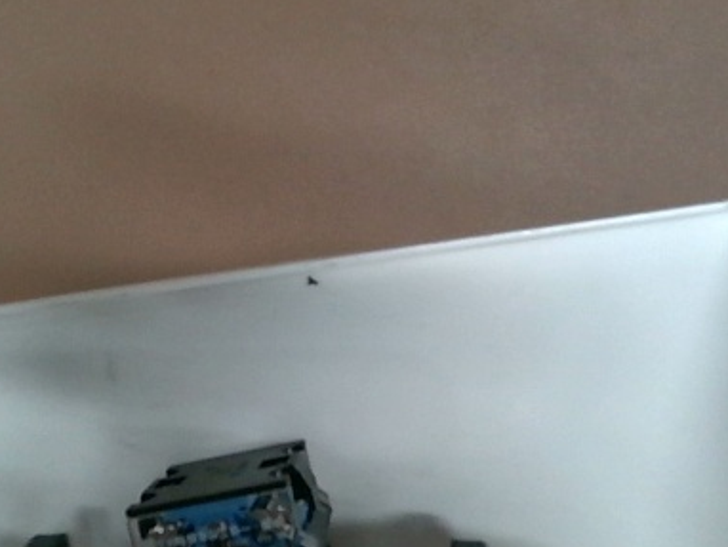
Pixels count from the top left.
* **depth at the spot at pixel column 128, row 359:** 16.7 cm
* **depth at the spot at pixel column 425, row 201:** 36.7 cm
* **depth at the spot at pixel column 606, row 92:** 35.8 cm
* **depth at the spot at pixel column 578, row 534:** 17.2 cm
